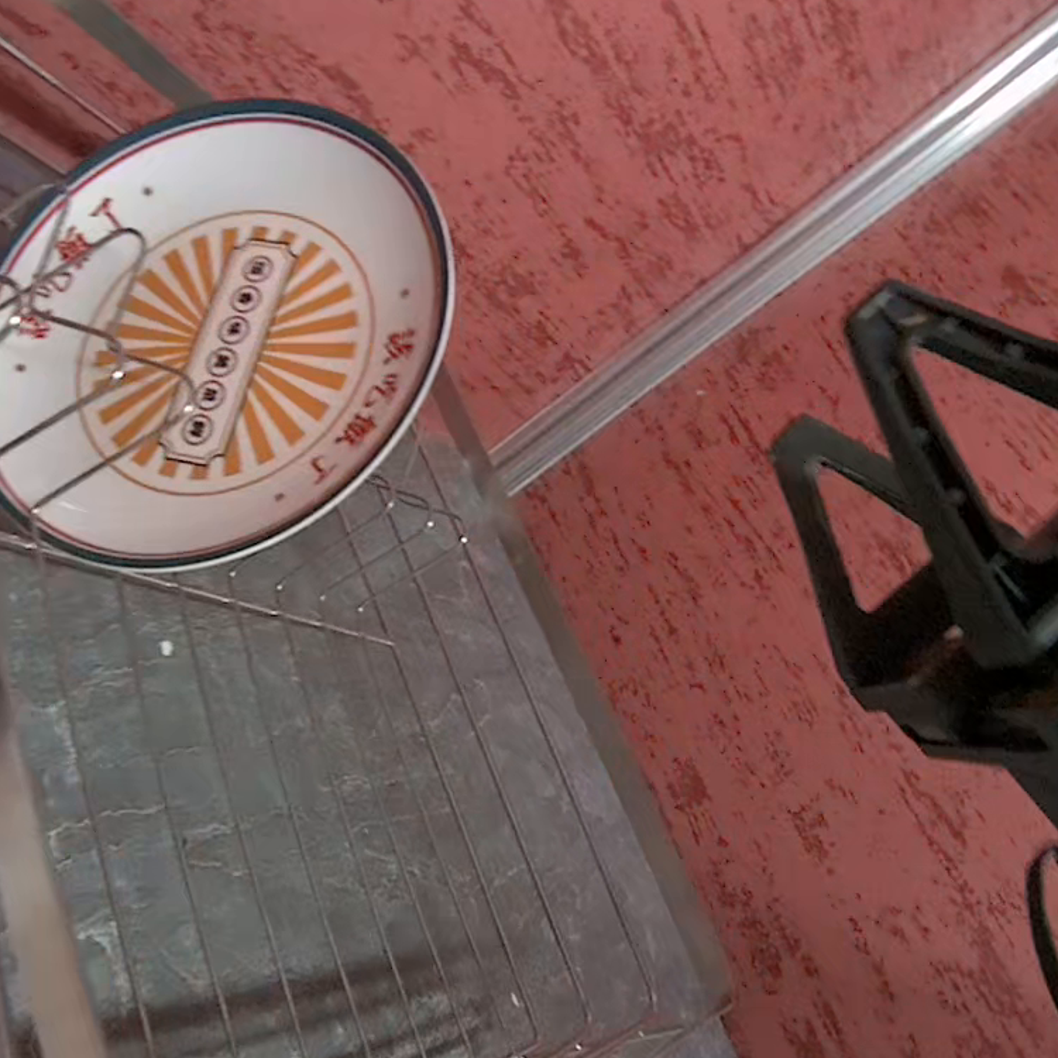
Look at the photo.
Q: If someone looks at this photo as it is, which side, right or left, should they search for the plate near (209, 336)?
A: Left.
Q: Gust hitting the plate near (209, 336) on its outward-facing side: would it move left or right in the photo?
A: Right.
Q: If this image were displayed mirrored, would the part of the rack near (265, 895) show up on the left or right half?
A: Right.
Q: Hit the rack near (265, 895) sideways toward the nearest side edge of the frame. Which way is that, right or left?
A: Left.
